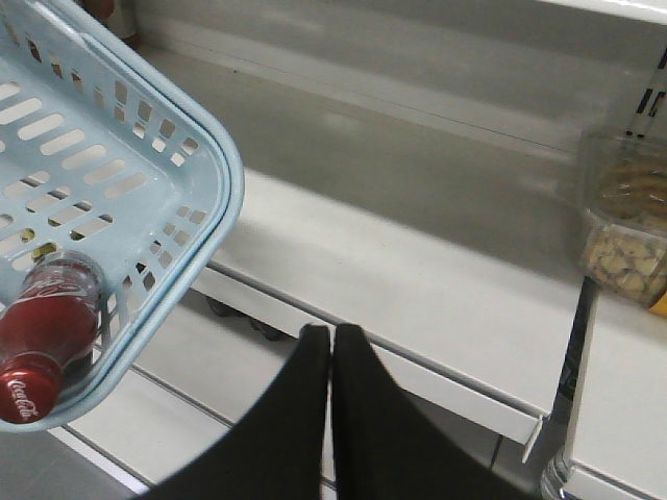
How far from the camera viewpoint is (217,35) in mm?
779

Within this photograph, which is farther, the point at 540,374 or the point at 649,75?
the point at 649,75

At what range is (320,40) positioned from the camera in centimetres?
69.4

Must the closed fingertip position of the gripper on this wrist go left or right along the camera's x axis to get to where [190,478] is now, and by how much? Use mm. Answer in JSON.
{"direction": "left", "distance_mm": 17}

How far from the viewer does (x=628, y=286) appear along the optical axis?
440 mm

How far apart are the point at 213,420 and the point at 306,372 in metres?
0.678

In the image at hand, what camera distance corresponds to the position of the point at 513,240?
0.522 m

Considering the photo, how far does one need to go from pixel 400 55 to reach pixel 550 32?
0.578 ft

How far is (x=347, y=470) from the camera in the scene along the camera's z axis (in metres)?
0.076

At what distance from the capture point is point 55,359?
25.0 centimetres

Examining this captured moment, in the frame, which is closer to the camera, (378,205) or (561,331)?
(561,331)

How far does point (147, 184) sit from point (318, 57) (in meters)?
0.394

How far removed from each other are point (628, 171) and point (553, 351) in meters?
0.178

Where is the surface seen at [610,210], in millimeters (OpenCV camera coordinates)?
(221, -18, 418)

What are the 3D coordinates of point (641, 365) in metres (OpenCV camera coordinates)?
(0.240, 0.104, 0.408)

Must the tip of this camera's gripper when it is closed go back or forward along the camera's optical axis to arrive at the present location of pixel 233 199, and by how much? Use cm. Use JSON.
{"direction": "forward", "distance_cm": 17.9}

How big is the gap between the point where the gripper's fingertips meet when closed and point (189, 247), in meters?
0.198

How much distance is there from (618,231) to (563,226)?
5.32 inches

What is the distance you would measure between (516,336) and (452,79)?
34.3 cm

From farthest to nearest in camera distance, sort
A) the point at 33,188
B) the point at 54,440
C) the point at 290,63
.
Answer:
the point at 54,440 > the point at 290,63 > the point at 33,188

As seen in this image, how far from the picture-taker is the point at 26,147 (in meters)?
0.389

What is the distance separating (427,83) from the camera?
653mm

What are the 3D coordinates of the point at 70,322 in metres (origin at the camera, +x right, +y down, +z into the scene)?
(-0.141, 0.047, 0.276)

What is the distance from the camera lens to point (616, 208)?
41.9 cm

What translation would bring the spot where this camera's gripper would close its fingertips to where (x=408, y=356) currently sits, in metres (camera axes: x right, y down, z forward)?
(0.059, 0.069, 0.295)

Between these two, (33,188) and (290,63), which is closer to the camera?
(33,188)

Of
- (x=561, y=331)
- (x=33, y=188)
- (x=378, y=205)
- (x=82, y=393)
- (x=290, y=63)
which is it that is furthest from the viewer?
(x=290, y=63)
